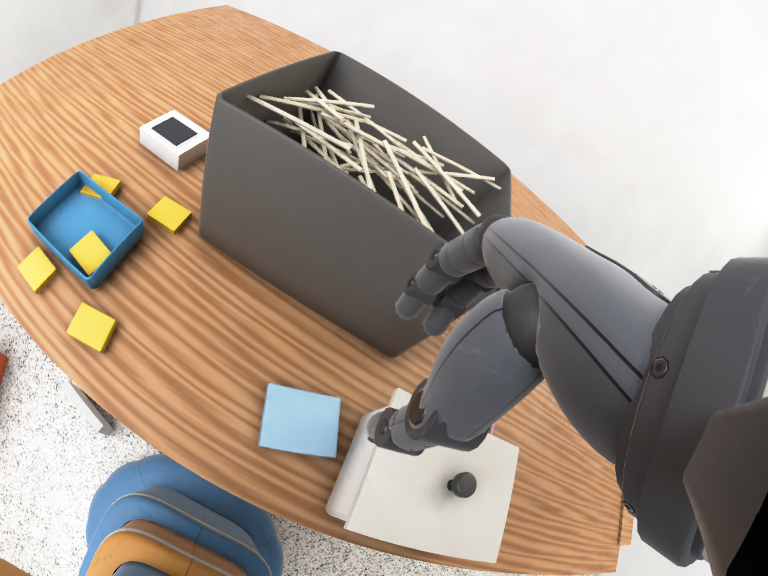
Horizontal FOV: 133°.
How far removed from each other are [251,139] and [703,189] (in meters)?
2.100

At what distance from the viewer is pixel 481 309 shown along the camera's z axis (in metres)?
0.089

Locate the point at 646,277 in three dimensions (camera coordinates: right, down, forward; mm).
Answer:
(1703, -68, 1670)

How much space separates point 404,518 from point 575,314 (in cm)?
29.3

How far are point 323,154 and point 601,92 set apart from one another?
148.9 cm

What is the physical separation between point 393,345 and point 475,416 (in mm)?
347

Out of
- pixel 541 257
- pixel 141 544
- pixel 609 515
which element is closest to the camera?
pixel 541 257

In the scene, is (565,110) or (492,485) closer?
(492,485)

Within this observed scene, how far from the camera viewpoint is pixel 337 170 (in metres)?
0.268

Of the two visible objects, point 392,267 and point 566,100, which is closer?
point 392,267

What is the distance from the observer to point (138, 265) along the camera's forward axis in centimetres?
34.3

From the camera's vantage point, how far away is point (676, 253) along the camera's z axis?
146.5 cm

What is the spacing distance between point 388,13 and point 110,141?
54.21 inches

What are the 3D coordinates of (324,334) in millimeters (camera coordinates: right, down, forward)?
(-80, 62, 434)

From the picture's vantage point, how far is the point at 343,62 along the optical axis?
0.431 meters

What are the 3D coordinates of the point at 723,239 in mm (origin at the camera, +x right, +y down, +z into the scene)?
(2083, -298, 1239)

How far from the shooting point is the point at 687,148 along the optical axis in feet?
3.472

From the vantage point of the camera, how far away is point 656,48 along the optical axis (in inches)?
32.44

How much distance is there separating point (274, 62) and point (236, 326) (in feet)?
2.526

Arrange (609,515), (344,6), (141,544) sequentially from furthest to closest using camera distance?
(344,6) → (609,515) → (141,544)

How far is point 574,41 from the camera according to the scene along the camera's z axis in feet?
3.246

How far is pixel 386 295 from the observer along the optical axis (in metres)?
0.365

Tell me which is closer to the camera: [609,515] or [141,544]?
[141,544]
